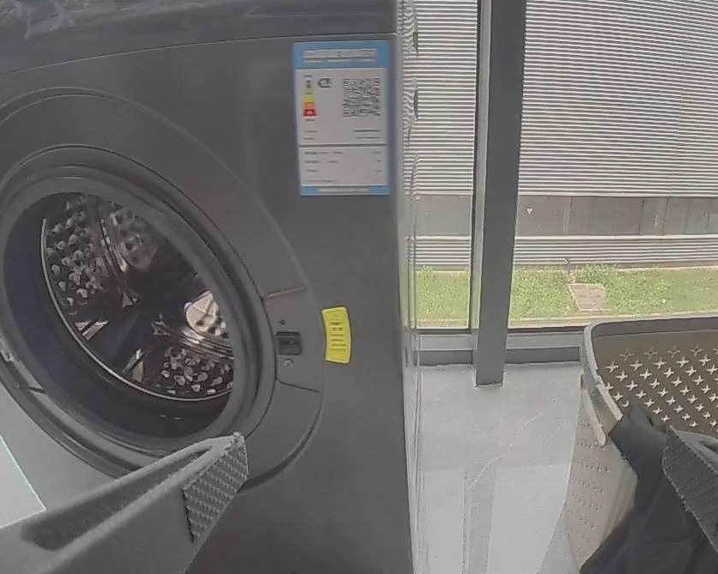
Q1. What distance is the surface at column 139, row 145 from the camera at?
A1. 340 millimetres.

Q2. Can you measure the surface at column 631, row 454 to the surface at column 615, row 268?
A2. 755 millimetres.

Q3. Identify whichever of the surface at column 615, row 268 and the surface at column 631, row 454 lies farther from the camera.
A3. The surface at column 615, row 268.

Q4. What's the extra depth of the surface at column 468, row 243 beyond the surface at column 556, row 473?
A4. 230 millimetres.

Q5. I'd like the distance from the camera to the surface at column 39, row 141.
A5. 355 millimetres.

Q6. Report the depth value at the surface at column 614, row 375.
A6. 614 millimetres.

Q7. How far is the surface at column 556, row 473 from the surface at column 139, row 145?
A7. 834 millimetres.

